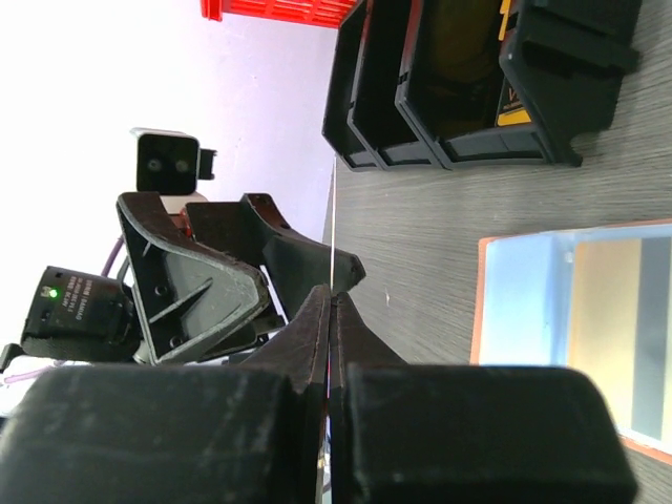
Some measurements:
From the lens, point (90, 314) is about 0.26 m away.
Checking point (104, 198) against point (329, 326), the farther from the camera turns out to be point (104, 198).
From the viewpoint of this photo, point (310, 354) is 0.09 m away.
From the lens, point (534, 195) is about 0.26 m away.
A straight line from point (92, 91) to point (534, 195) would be 0.71 m long.
